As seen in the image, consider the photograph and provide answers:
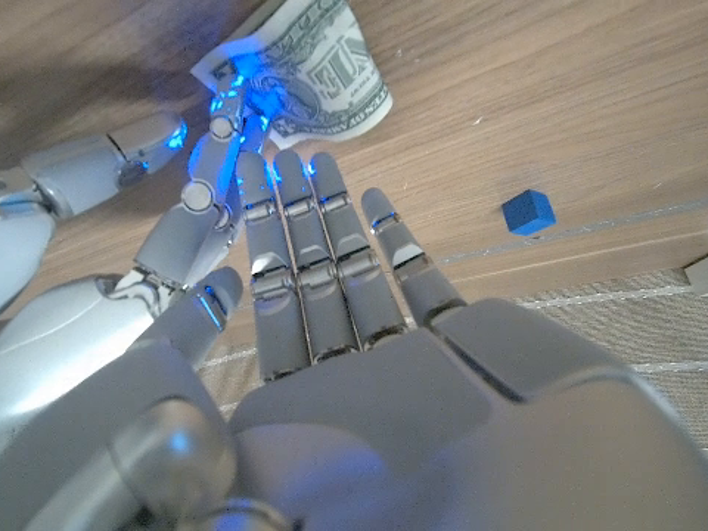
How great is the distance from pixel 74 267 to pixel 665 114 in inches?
19.09

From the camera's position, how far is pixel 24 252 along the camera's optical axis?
4.08 inches

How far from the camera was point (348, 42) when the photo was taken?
14.3 cm

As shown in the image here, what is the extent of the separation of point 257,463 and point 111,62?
0.552 feet

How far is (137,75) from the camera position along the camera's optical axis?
0.14 metres

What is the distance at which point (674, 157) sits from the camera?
0.28 meters

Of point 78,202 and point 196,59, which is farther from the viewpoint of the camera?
point 196,59

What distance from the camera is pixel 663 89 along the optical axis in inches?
8.22

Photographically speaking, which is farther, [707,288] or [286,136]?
[707,288]

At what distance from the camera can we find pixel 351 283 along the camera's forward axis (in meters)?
0.11

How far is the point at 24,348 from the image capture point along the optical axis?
0.356 ft

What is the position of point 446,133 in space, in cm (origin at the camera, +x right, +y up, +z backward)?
(5.5, 7.5, -21.4)

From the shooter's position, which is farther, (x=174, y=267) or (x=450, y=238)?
(x=450, y=238)

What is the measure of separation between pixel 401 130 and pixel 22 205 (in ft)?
0.60

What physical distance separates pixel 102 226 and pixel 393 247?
0.829 ft

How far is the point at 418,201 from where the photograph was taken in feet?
0.93

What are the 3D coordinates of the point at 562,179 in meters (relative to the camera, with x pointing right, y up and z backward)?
(0.161, 0.062, -0.282)
